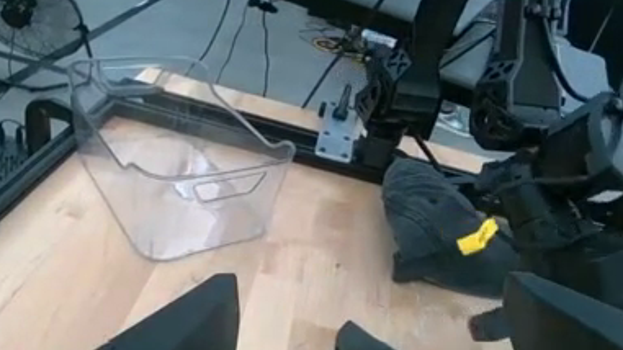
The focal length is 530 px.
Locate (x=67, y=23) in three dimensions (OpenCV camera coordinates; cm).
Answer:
(-111.6, -69.2, 245.8)

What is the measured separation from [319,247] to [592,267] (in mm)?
289

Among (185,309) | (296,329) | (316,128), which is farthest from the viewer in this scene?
(316,128)

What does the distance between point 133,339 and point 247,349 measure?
1.304 feet

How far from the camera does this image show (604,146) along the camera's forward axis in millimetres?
369

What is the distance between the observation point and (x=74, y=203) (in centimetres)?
55.9

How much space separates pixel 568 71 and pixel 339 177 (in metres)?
0.748

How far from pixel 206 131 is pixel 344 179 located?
201mm

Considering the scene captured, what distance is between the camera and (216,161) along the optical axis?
697 mm

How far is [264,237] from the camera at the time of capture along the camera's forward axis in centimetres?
58.4

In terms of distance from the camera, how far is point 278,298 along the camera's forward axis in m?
0.512

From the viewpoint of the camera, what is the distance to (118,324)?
1.455 feet

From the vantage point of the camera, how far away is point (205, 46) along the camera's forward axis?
10.986ft

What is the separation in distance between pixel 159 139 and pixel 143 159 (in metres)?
0.054

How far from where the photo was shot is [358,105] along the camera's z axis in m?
0.747

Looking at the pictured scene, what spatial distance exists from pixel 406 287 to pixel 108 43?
292.5 centimetres

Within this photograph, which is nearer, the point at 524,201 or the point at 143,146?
the point at 524,201

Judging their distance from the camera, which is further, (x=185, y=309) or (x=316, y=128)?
(x=316, y=128)

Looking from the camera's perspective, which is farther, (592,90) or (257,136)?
(592,90)

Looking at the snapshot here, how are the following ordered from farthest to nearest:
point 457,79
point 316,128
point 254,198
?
point 457,79 > point 316,128 > point 254,198

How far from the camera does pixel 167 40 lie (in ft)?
10.866

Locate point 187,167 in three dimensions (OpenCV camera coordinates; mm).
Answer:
(-155, -9, 666)

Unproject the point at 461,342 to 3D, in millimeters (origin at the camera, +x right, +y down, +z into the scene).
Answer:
(149, 166, 514)
